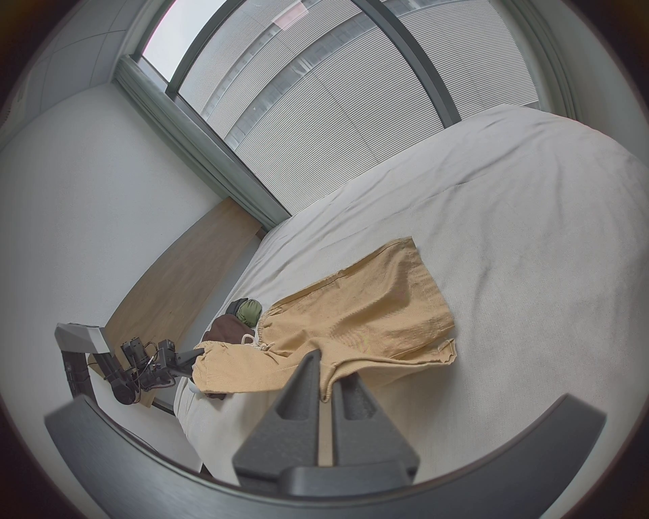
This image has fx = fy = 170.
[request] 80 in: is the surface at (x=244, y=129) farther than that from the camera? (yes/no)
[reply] No.
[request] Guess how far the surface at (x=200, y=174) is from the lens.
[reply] 1.19 m.
